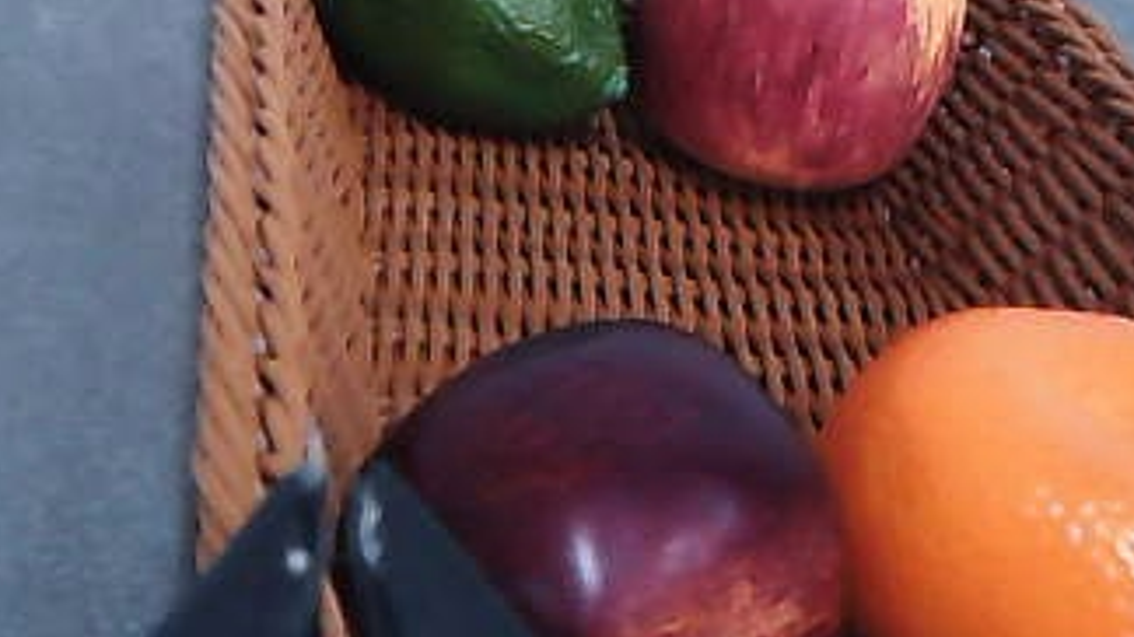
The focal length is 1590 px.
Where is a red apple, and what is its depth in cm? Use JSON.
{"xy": [803, 12], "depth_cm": 33.5}
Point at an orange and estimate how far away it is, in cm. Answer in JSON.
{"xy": [1104, 540], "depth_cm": 21.1}
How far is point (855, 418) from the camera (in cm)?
24.1
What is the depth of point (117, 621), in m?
0.26
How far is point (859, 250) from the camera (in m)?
0.36
